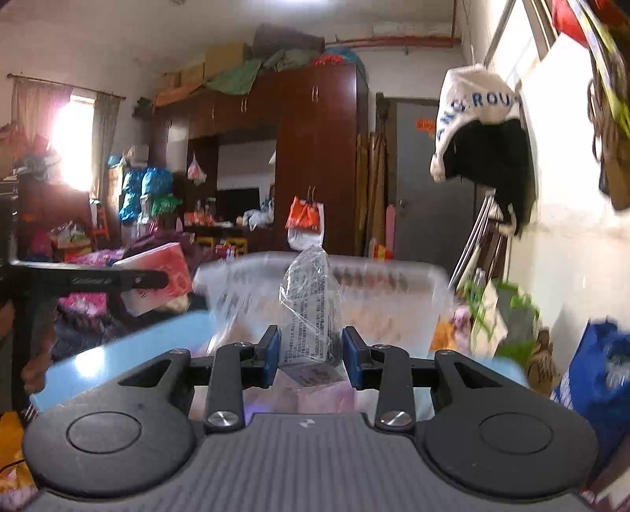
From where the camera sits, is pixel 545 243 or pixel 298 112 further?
pixel 298 112

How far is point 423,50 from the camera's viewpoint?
2.40 meters

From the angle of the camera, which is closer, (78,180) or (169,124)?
(78,180)

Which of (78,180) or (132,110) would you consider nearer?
(78,180)

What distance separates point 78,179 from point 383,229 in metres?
3.51

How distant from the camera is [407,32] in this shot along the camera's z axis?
2.32 m

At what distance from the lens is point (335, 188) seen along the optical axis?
250.1 centimetres

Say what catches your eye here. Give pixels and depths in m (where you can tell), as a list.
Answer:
- clear plastic bin (398, 284)
- blue bag (599, 378)
- pale blue tabletop (130, 351): 0.366 m
- clear plastic-wrapped packet (311, 303)
- dark wardrobe (315, 158): 2.513 m

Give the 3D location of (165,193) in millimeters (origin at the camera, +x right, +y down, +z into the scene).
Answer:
(-1687, -801, 3017)

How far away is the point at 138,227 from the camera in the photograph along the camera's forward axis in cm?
288.1

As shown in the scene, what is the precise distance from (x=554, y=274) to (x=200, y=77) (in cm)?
374.3

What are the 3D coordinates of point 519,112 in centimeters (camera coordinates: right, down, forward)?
(99.6, -72.5, 101.1)

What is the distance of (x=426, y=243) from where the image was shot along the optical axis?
2.60 metres

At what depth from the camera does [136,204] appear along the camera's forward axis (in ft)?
9.69

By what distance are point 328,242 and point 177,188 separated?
194.4 centimetres

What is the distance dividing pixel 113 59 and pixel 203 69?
4.685ft

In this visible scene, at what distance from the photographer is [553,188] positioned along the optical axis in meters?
0.81

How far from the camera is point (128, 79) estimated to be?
2842 millimetres
